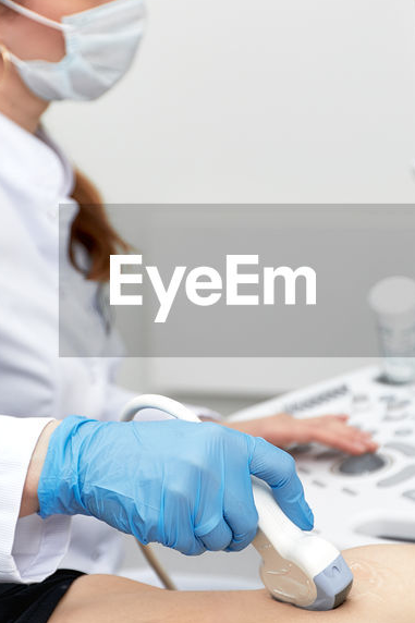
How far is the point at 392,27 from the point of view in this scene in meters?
2.52

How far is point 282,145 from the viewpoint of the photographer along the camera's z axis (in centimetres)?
265

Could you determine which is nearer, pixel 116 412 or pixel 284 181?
pixel 116 412

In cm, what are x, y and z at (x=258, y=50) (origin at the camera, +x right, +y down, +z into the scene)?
(12, -63, 261)

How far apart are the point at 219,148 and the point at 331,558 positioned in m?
1.97

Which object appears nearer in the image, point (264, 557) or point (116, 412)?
point (264, 557)

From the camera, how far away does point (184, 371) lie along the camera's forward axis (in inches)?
110

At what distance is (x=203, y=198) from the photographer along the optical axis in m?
2.73

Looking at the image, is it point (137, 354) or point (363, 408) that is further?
point (137, 354)

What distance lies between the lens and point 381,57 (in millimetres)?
2548

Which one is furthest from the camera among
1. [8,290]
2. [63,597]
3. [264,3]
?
[264,3]

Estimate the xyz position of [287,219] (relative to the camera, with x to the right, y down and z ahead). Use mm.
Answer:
(197, -229, 2676)

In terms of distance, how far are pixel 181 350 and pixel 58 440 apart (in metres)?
1.87

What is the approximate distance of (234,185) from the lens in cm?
270

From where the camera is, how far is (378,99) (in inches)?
101

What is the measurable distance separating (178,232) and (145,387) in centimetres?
43

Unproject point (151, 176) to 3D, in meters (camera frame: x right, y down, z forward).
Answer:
(-0.14, -0.34, 2.75)

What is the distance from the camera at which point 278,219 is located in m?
2.68

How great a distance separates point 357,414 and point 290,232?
1253 mm

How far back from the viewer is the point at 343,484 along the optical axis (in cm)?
123

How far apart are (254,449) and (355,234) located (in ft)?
5.77

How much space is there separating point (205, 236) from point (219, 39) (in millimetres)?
486

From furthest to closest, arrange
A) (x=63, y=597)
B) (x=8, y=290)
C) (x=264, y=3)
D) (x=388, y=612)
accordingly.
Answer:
(x=264, y=3)
(x=8, y=290)
(x=63, y=597)
(x=388, y=612)
